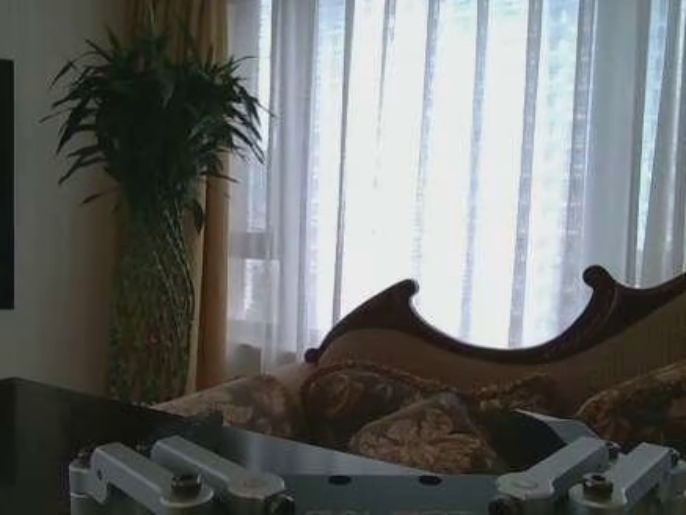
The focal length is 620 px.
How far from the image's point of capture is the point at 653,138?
2142 millimetres

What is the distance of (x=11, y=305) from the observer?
2332mm

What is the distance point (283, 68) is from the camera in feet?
9.24

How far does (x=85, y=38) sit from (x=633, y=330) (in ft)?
8.45

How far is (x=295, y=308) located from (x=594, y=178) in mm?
1361

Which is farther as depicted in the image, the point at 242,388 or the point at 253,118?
the point at 253,118

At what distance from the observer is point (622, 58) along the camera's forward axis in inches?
85.90

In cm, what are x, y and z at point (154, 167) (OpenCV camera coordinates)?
(-65.4, -31.3, 214.8)

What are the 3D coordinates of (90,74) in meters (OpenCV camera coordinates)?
(-0.894, -0.647, 2.189)

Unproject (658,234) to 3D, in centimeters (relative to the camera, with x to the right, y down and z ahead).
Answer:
(109.8, -7.8, 213.8)

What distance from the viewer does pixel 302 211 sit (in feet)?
9.10

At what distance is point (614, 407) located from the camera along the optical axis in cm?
140.1

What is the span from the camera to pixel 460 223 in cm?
244.0

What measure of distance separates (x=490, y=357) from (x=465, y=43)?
130.2 cm

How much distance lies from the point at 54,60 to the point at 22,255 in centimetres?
85.7

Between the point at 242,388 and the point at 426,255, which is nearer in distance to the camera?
the point at 242,388

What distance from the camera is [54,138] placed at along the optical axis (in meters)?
2.72

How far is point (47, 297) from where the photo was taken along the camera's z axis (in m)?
2.75

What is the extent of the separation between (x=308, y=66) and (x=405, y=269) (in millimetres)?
1004

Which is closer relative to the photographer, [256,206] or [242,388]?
[242,388]

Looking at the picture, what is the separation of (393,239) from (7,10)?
181.1 centimetres
